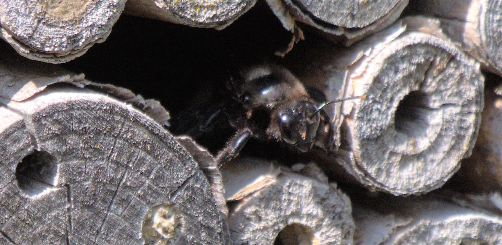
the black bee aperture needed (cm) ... 1.0
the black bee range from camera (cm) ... 10.2
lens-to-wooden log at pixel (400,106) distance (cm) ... 10.2
